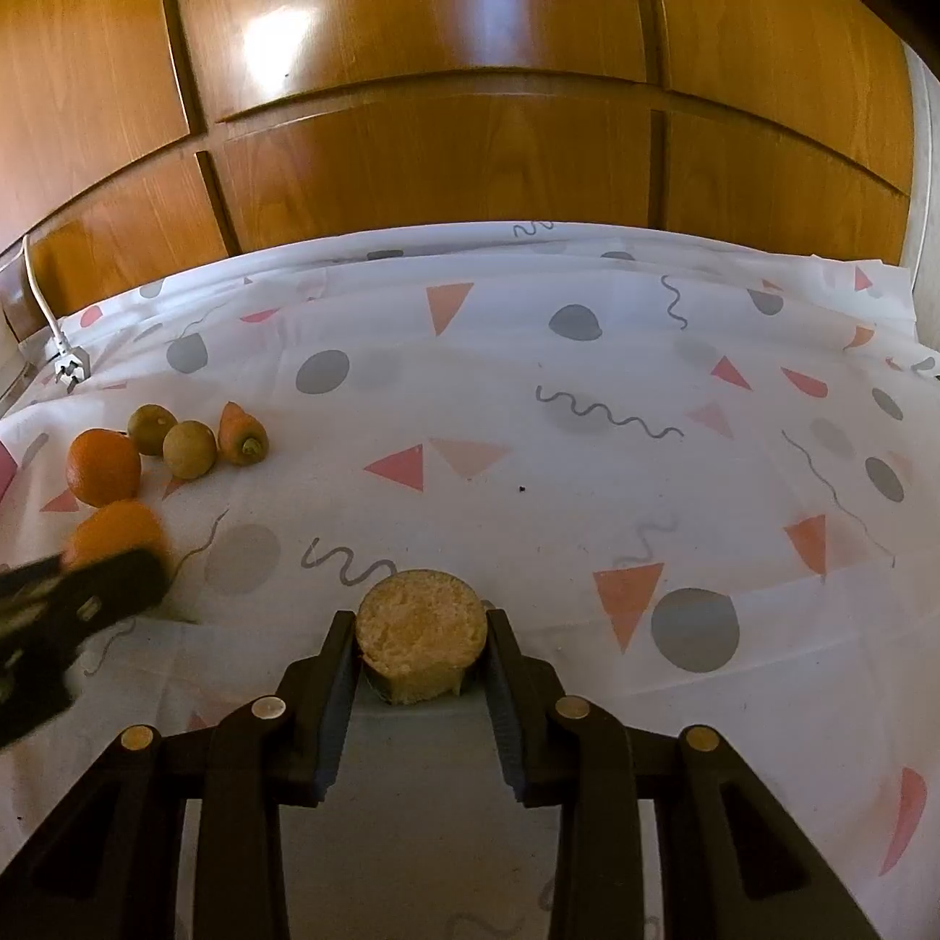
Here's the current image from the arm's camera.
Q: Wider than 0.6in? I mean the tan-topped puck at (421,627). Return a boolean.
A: True
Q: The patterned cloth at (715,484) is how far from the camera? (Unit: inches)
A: Approximately 5.7in.
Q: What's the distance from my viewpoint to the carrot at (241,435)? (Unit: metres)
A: The camera is 0.175m from the carrot at (241,435).
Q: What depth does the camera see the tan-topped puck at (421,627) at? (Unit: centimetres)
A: Approximately 10.4cm.
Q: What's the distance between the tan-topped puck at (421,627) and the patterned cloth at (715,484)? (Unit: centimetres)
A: The distance is about 12.7cm.
